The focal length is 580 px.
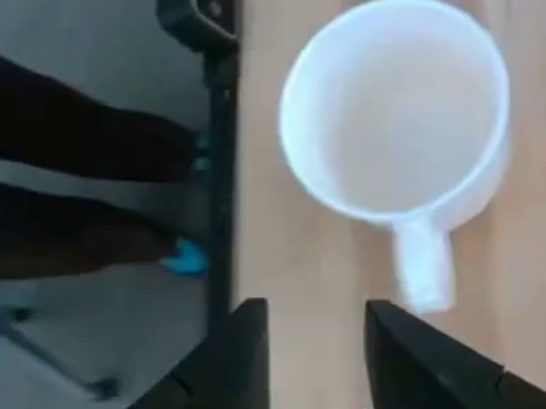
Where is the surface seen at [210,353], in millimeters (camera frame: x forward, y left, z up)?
(80, 9, -21)

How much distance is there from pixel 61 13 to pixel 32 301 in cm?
75.9

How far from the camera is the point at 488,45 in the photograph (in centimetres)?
20.4

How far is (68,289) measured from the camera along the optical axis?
1.436 m

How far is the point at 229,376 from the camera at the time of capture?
0.073 metres

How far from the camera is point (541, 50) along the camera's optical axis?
0.935ft

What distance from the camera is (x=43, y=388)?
4.647ft

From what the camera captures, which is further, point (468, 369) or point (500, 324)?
point (500, 324)

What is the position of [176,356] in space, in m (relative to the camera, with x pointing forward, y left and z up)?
(1.273, 0.214, -0.338)

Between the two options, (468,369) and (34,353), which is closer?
(468,369)

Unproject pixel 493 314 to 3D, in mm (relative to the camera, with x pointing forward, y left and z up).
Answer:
(275, -106, -53)

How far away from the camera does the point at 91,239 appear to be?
1020 mm

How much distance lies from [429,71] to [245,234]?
0.456 feet

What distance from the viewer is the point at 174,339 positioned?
1282 mm

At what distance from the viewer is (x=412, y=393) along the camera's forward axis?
0.272 ft

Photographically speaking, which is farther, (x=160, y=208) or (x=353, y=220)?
(x=160, y=208)

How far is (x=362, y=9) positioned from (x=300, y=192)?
0.124 metres

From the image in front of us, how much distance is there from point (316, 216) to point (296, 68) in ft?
0.353

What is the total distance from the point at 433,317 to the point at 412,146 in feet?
0.283

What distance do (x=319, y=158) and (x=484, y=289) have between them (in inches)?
4.24

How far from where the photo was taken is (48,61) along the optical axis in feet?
5.027

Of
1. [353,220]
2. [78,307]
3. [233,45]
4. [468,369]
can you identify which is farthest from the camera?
[78,307]

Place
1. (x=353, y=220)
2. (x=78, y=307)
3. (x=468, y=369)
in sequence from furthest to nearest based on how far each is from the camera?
(x=78, y=307)
(x=353, y=220)
(x=468, y=369)
